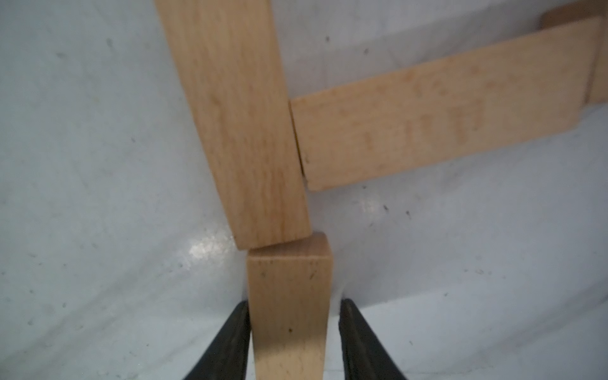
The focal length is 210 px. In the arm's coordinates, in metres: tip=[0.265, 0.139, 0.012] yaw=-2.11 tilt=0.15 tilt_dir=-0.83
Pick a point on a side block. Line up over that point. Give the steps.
Side block: at (438, 111)
Where the gripper would land: (297, 311)
Gap right in the image: about 0.035 m
Gap up in the image: about 0.079 m
Image right, in the arm's axes = (cos(yaw), sin(yaw)) = (cos(-2.11), sin(-2.11)) = (-0.513, -0.858)
Image up, in the arm's axes = (-sin(yaw), cos(yaw)) = (0.858, -0.513)
Move = gap right * image right + gap up * image up = 0.035 * (-0.513, -0.858) + 0.079 * (0.858, -0.513) = (0.050, -0.071) m
Goal = tip + move = (0.265, 0.139) + (0.050, -0.071) = (0.315, 0.068) m
Distance to move = sqrt(0.050^2 + (-0.071)^2) = 0.087 m
Already lined up (within 0.02 m)? 0.087 >= 0.02, so no
